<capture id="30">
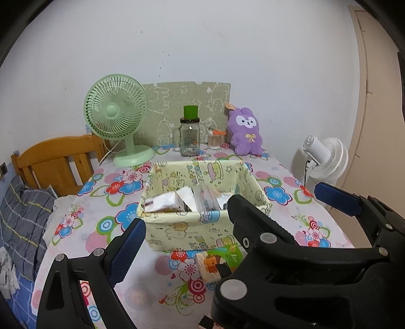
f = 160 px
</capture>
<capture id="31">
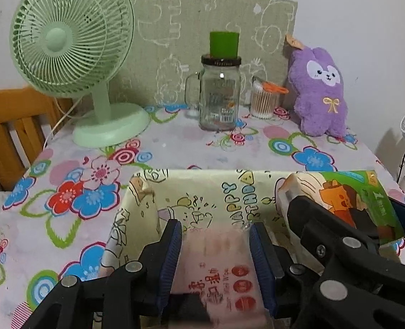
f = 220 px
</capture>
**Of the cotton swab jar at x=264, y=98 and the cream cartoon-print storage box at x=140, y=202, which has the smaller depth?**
The cream cartoon-print storage box.

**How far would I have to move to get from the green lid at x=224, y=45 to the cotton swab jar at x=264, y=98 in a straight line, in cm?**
Approximately 15.6cm.

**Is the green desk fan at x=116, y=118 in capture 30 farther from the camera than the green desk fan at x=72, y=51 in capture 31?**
Yes.

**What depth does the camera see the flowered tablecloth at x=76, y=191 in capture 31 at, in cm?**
Approximately 28.9cm.

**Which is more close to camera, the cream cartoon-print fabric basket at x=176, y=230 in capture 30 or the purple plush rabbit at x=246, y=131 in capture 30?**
The cream cartoon-print fabric basket.

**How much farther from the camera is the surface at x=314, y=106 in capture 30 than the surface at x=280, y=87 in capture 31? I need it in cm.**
26.0cm.

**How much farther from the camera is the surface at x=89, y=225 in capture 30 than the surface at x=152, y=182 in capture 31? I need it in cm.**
10.2cm.

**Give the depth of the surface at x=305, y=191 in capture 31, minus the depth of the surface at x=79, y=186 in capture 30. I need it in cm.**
-58.4cm.

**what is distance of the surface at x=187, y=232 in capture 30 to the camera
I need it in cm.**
Approximately 21.7cm.

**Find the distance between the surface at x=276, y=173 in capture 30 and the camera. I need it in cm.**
Approximately 49.0cm.

